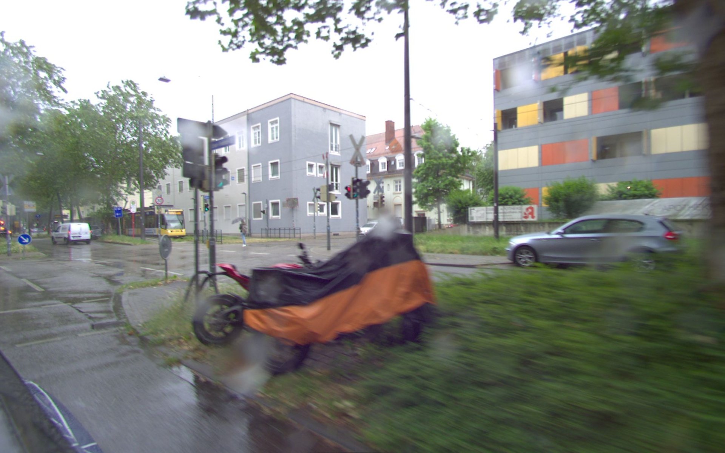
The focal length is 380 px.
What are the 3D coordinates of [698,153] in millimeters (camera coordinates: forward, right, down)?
(19836, 17980, -3653)

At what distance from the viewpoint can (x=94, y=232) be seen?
104 feet

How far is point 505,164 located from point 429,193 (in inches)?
221

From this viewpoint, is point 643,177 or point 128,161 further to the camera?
point 128,161

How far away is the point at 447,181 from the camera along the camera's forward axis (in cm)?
2555

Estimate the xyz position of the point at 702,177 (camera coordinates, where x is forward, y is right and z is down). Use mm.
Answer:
(19732, 18110, -2428)

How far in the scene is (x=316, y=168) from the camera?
37572 millimetres

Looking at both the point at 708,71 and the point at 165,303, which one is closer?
the point at 708,71

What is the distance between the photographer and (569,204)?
21096 mm

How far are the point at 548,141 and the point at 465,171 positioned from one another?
5493 mm

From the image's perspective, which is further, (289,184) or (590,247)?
(289,184)

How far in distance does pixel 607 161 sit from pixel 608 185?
55.3 inches

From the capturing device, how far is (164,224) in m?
36.1

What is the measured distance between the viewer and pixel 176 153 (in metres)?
38.3

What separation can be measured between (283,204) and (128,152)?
15390 mm

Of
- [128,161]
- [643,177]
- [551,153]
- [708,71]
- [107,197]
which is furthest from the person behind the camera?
[128,161]

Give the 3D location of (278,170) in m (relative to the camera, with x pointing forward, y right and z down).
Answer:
(36.43, -7.63, -5.13)

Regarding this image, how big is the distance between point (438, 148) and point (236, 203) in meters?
24.7

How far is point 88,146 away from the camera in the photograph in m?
35.0

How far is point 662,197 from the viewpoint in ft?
55.9

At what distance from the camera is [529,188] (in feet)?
83.5

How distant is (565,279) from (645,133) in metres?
16.8

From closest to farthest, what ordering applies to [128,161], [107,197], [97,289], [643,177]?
1. [97,289]
2. [643,177]
3. [107,197]
4. [128,161]
